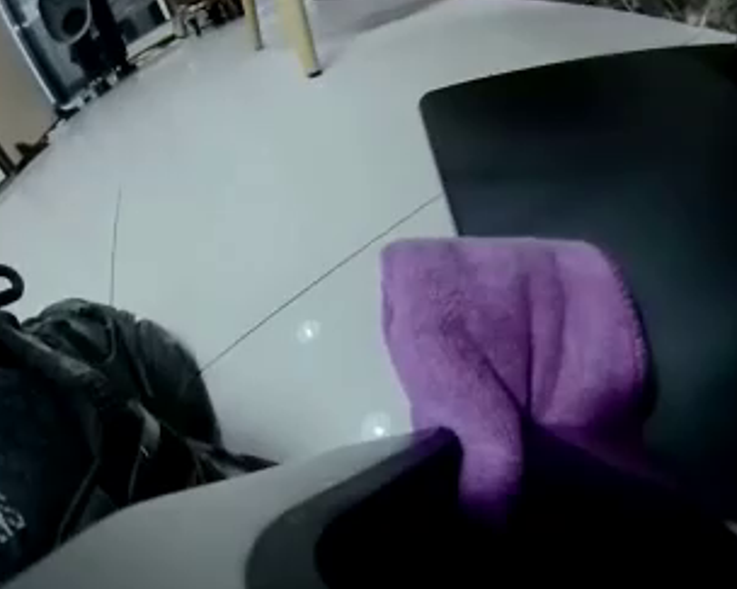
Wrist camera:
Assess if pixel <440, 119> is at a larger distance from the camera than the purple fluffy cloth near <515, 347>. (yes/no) Yes.
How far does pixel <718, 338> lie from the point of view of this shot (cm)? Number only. 8.7
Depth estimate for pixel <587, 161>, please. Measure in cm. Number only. 15.9
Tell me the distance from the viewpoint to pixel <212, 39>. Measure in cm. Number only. 148.9
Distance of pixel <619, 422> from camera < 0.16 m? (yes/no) Yes.
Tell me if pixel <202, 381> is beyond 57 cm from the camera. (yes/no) No.
